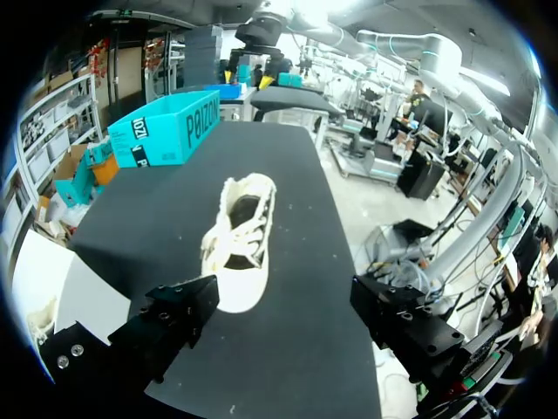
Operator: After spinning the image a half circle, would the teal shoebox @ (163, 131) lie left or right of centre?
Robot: Right.
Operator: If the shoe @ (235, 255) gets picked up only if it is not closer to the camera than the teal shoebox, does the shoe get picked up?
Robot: No.
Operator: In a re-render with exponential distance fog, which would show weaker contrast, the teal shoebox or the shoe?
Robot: The teal shoebox.
